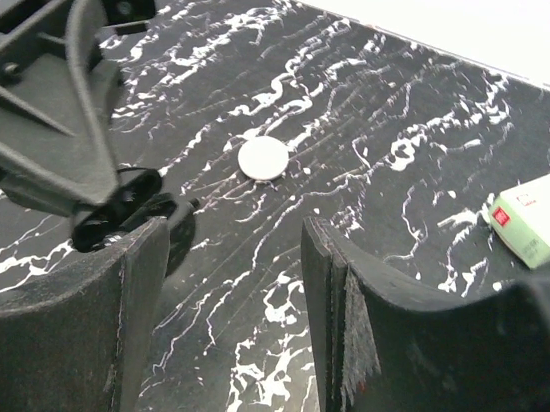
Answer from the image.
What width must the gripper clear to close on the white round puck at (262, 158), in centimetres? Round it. 5
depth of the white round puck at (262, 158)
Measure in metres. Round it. 0.39
